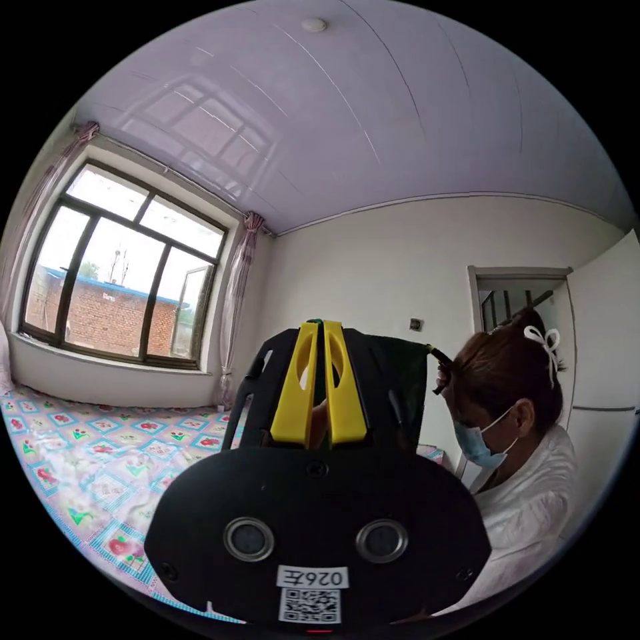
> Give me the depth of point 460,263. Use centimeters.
The depth is 141.8 centimeters.
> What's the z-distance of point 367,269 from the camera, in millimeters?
Looks like 1864 millimeters.
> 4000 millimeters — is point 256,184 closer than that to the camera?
Yes
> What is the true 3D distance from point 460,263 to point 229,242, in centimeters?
Just about 261.6 centimeters.
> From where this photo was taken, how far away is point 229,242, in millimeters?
It's 2111 millimeters away.
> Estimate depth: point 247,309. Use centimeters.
Around 226.8 centimeters.
